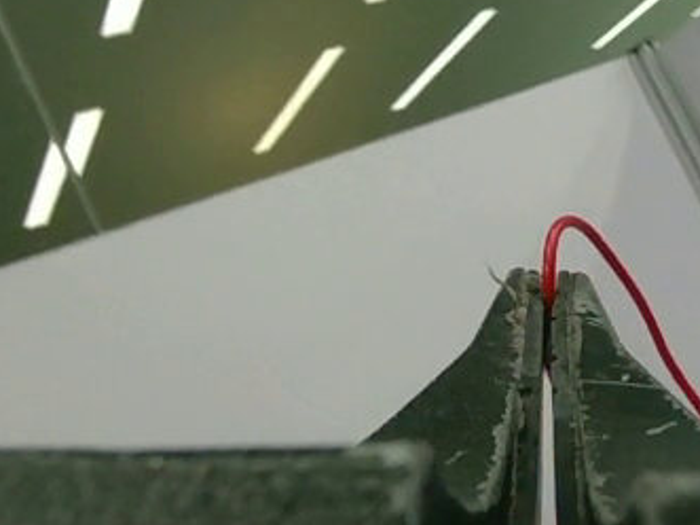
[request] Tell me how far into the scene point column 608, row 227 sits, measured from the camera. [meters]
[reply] 1.001 m
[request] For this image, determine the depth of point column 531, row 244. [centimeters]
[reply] 96.1 cm
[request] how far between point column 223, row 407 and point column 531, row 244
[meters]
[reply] 0.355 m
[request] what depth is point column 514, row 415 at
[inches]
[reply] 3.5 in
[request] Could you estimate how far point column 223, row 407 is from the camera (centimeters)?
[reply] 81.2 cm
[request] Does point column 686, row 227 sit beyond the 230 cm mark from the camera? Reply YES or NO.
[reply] NO
